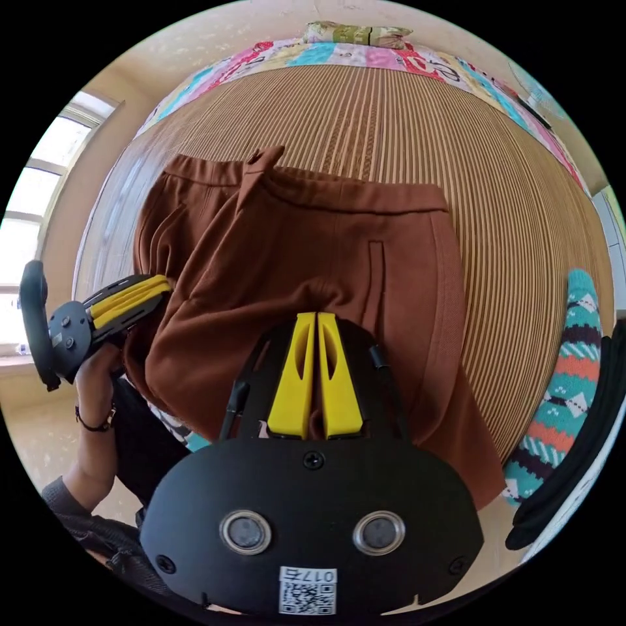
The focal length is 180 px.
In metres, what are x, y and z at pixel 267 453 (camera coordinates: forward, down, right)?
(0.045, 0.040, -0.013)

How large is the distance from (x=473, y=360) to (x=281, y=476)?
0.652ft

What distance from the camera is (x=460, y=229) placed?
0.14 meters

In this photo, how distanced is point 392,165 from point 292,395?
0.802ft

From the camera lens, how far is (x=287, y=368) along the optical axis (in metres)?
0.08

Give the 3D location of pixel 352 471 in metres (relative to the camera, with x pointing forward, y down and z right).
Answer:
(0.040, 0.043, 0.011)

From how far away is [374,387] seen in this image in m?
0.07

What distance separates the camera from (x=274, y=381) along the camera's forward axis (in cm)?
7.4

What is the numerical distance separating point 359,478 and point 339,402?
3.1 cm

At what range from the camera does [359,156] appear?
161mm

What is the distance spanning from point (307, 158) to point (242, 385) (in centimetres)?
24.3

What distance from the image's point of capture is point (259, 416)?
0.197 feet

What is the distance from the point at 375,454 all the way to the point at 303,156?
0.27 meters

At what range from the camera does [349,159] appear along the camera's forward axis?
16.3 centimetres

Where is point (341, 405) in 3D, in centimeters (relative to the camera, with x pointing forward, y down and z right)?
(6.5, 3.4, 1.1)

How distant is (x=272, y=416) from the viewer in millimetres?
61

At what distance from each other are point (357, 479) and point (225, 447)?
0.04 metres

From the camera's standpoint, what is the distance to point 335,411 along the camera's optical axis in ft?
0.21
